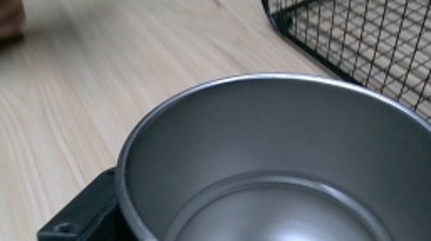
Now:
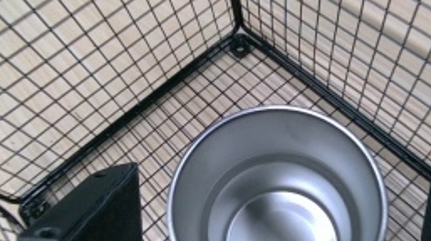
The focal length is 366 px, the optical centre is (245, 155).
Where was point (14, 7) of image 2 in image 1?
out of view
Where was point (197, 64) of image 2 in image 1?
out of view
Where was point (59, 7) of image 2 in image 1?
out of view
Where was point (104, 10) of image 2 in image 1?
out of view
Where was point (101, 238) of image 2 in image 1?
on the gripper
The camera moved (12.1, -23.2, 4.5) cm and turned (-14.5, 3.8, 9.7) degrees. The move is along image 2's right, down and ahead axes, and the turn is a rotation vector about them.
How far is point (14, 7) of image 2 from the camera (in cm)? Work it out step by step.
In image 1: out of view, so can't triangulate
Depth ≈ 32.9 cm
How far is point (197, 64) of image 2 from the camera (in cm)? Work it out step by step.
In image 1: out of view, so can't triangulate
Depth ≈ 27.0 cm
